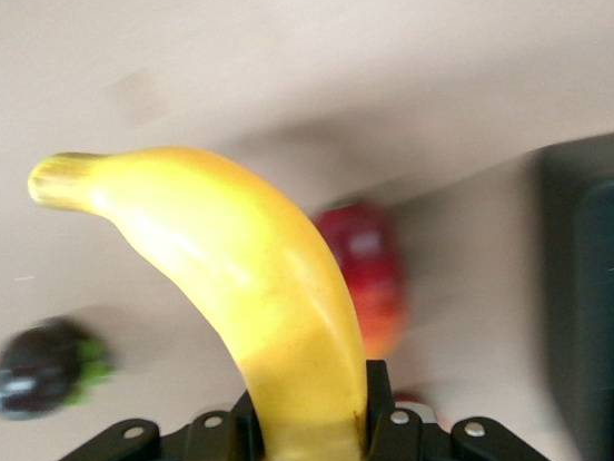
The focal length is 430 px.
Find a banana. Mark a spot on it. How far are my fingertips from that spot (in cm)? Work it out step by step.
Where the fingertips would meet: at (324, 384), depth ~ 16.4 cm
Banana: at (255, 266), depth ~ 10.0 cm
Forward = object depth - fingertip depth = 10.0 - 16.4 = -6.4 cm
Right of the fingertips ~ -1.2 cm
Down from the fingertips ~ -5.2 cm
Straight-line distance = sqrt(forward**2 + right**2 + down**2) = sqrt((-6.4)**2 + (-1.2)**2 + (-5.2)**2) = 8.3 cm
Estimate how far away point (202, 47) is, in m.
0.26
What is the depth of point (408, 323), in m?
0.33
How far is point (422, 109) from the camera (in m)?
0.27
